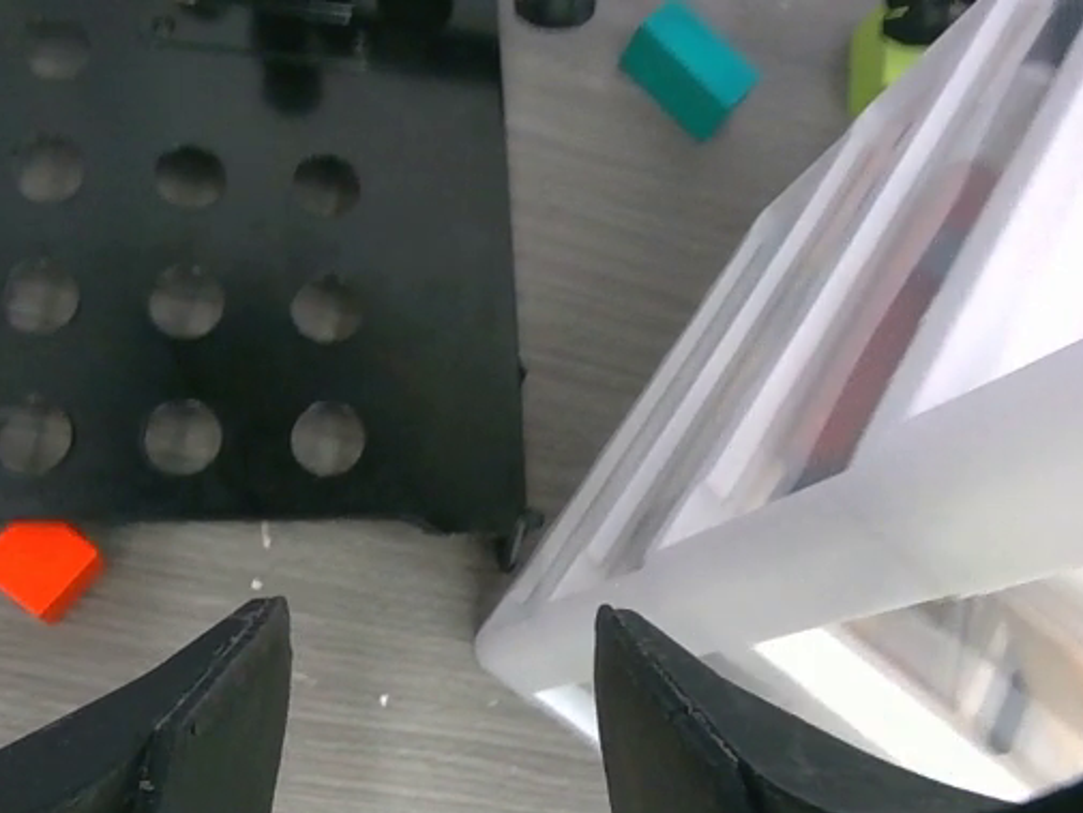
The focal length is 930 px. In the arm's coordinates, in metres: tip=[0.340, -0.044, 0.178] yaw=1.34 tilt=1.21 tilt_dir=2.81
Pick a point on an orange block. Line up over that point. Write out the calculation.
Orange block: at (41, 558)
Where the gripper would land: (317, 732)
Error right in the image ≈ -0.083 m
Error up in the image ≈ 0.044 m
Image right, in the arm's axes = (cos(yaw), sin(yaw)) = (cos(1.34), sin(1.34)) = (0.229, 0.973)
Image up, in the arm's axes = (-sin(yaw), cos(yaw)) = (-0.973, 0.229)
Move = error right × image right + error up × image up = -0.083 × (0.229, 0.973) + 0.044 × (-0.973, 0.229) = (-0.062, -0.071) m
New position = tip + move = (0.340, -0.044) + (-0.062, -0.071) = (0.278, -0.115) m
Length of the move = √((-0.062)² + (-0.071)²) = 0.094 m
Lined up already (within 0.02 m)? 0.094 ≥ 0.02, so no
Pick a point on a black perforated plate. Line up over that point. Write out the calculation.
Black perforated plate: at (3, 226)
Where the gripper would land: (317, 732)
Error right in the image ≈ -0.107 m
Error up in the image ≈ 0.146 m
Image right, in the arm's axes = (cos(yaw), sin(yaw)) = (cos(1.34), sin(1.34)) = (0.229, 0.973)
Image up, in the arm's axes = (-sin(yaw), cos(yaw)) = (-0.973, 0.229)
Move = error right × image right + error up × image up = -0.107 × (0.229, 0.973) + 0.146 × (-0.973, 0.229) = (-0.167, -0.071) m
New position = tip + move = (0.340, -0.044) + (-0.167, -0.071) = (0.173, -0.115) m
Length of the move = √((-0.167)² + (-0.071)²) = 0.181 m
Lined up already (within 0.02 m)? 0.181 ≥ 0.02, so no
